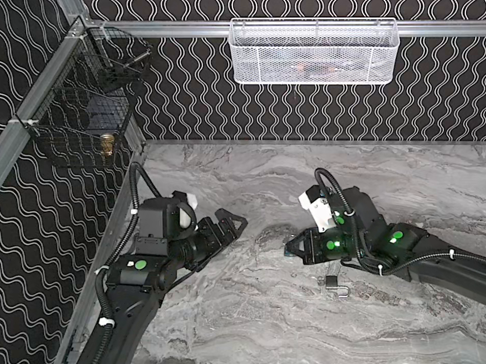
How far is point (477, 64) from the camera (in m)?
1.052
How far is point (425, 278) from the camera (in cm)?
55.7
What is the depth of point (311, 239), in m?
0.691
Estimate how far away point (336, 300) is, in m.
0.902
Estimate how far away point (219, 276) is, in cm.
94.1
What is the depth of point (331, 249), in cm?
68.5
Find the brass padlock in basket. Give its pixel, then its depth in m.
(106, 140), 0.820 m
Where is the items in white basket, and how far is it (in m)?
(300, 67), 0.975 m
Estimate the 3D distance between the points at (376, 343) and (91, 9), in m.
1.030
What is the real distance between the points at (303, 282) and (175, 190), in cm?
39.2
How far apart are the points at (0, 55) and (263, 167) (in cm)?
66.5
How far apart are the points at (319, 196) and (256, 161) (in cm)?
49.0
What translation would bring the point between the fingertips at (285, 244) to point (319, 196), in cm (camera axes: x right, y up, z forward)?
6.7, 10.2, -5.8
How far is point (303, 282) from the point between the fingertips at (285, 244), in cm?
19.3
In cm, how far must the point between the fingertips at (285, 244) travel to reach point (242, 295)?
21.9
